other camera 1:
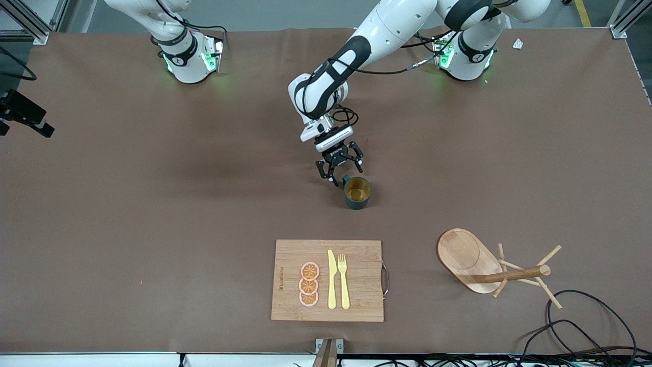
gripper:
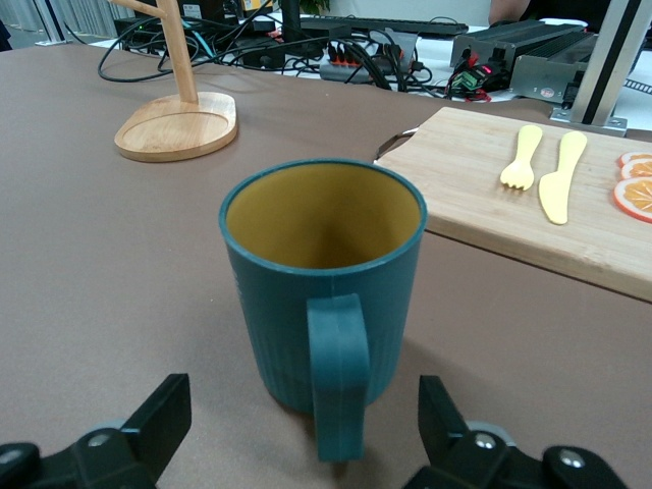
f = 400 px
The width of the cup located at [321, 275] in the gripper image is 7.1 centimetres.
